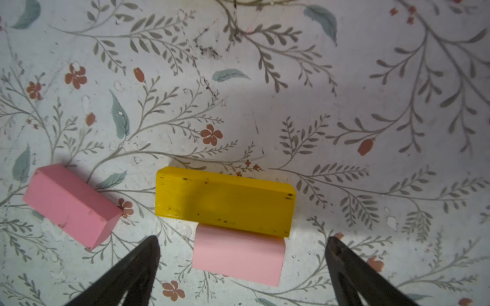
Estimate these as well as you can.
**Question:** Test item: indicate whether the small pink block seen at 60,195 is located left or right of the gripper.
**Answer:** left

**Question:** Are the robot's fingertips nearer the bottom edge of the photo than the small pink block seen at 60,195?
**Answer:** yes

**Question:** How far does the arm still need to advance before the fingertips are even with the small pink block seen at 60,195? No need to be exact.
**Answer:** 0.03 metres

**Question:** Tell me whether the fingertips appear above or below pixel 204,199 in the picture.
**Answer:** below

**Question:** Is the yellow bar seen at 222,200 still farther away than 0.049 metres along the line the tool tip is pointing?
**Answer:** no

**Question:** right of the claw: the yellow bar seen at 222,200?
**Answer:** no

